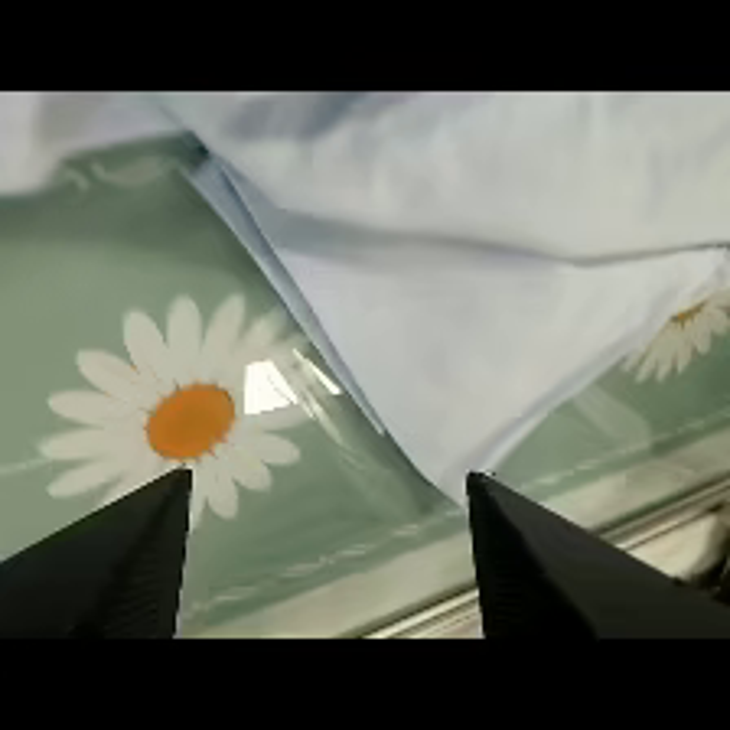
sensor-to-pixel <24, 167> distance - 24.5 centimeters.
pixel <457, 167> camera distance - 33.3 centimeters.
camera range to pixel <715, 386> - 53.5 centimeters.
